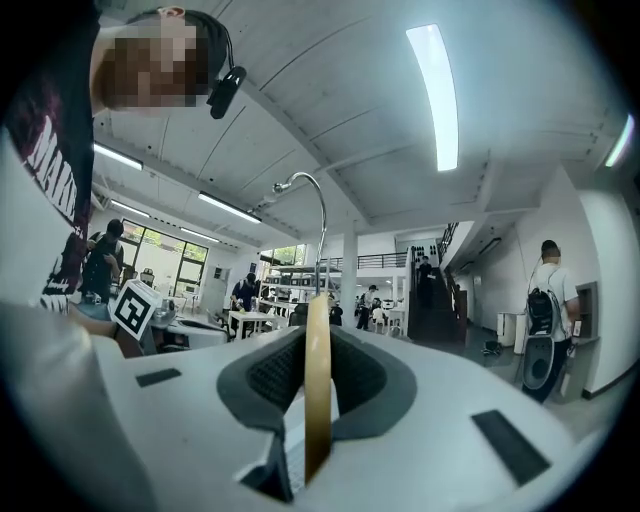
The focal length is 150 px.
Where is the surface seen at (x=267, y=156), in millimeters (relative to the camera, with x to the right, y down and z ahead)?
(-656, -1213, 1624)

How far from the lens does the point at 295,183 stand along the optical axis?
2106mm

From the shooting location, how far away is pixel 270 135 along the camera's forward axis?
52.51 inches

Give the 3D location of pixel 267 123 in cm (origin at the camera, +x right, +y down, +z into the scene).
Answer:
(-53.0, -131.2, 118.4)

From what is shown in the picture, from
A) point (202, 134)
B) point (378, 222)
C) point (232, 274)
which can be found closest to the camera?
point (202, 134)

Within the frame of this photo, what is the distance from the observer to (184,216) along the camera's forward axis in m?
3.033

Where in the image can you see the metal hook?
(323,231)

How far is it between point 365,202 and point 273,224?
204.0cm

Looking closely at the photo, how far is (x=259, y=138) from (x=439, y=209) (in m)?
2.840

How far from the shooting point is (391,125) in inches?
43.12

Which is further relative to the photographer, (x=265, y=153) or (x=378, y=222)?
(x=378, y=222)

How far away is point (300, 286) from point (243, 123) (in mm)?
2707

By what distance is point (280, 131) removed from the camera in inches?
45.41

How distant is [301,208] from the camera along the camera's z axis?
277.9cm

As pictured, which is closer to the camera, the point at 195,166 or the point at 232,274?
the point at 195,166

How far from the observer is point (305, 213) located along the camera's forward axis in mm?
2960

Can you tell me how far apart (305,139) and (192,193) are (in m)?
2.570

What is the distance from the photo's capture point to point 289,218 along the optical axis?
3232 mm
